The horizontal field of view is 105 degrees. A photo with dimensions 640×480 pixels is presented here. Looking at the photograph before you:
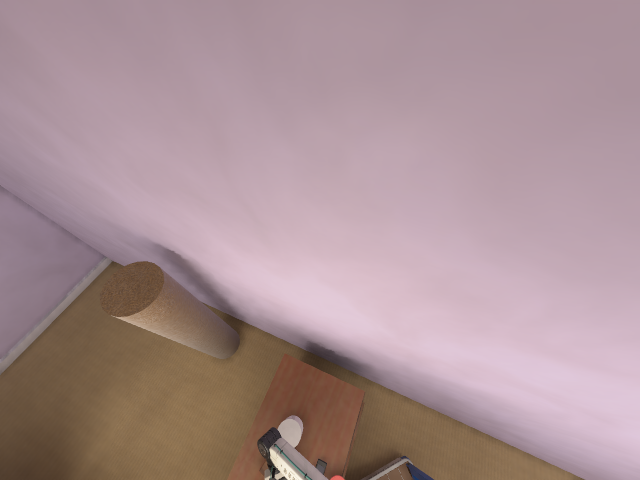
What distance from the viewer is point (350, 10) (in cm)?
23.3

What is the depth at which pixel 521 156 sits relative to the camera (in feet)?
0.90

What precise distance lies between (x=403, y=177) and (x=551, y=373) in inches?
29.09

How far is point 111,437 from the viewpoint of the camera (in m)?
1.86

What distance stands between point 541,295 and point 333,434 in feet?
4.39

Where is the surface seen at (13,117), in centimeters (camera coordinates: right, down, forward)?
(-90.3, -36.1, 72.8)

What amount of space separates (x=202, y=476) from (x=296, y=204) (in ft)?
7.50

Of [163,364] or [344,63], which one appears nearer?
[344,63]

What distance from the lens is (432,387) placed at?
4.508 ft

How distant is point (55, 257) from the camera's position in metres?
2.17

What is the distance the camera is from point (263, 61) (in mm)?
304

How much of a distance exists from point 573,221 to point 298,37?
0.40 meters

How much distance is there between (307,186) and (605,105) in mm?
363

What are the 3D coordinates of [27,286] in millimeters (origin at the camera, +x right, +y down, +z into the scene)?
(-2426, 386, 2051)

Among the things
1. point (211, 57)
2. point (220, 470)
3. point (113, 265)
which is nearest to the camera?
point (211, 57)

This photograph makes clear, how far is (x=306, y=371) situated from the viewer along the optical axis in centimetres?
148.5

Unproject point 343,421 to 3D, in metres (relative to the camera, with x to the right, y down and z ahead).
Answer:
(0.129, 0.998, 1.359)

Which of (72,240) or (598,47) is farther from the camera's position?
(72,240)

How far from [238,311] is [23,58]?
175.5 centimetres

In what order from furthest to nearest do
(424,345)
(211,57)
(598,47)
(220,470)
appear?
(220,470)
(424,345)
(211,57)
(598,47)

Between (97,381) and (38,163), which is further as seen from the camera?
(97,381)

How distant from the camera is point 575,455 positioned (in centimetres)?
130.9

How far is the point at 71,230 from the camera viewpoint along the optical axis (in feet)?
6.82
